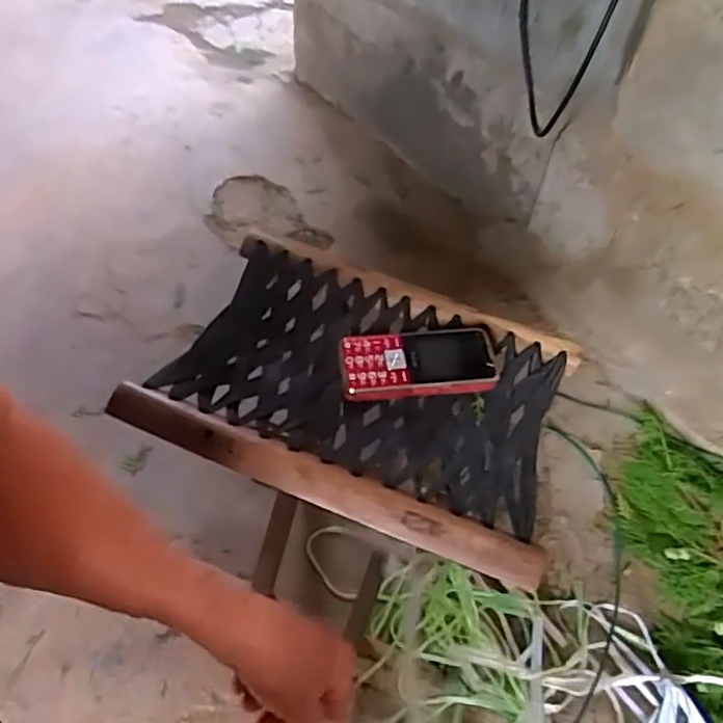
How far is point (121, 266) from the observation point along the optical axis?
101.7cm

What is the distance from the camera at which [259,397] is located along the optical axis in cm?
48.7

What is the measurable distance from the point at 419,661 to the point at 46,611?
0.391 meters

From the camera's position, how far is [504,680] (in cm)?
64.9

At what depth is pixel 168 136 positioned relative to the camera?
126.7 cm

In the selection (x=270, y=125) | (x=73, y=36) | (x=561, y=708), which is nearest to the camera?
(x=561, y=708)

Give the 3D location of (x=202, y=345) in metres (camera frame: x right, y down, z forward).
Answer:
(-0.128, -0.013, 0.508)

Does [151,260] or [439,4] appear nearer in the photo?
[151,260]

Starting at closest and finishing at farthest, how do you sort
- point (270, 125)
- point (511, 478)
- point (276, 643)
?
point (276, 643)
point (511, 478)
point (270, 125)

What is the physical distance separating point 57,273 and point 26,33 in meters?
0.964

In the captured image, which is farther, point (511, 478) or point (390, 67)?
point (390, 67)

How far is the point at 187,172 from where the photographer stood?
48.64 inches

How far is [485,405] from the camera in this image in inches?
19.96

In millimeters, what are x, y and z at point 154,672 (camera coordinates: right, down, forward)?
(-207, 311, 633)

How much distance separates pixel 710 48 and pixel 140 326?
0.842 m

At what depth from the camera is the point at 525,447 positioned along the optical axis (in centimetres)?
48.9

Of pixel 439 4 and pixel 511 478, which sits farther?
pixel 439 4

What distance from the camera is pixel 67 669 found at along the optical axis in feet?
2.072

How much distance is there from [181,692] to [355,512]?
346 mm

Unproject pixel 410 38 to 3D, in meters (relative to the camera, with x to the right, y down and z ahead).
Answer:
(0.091, -0.594, 1.165)

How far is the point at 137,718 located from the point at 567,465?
22.67 inches

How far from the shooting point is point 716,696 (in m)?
0.657

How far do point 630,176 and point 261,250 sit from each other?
0.581m
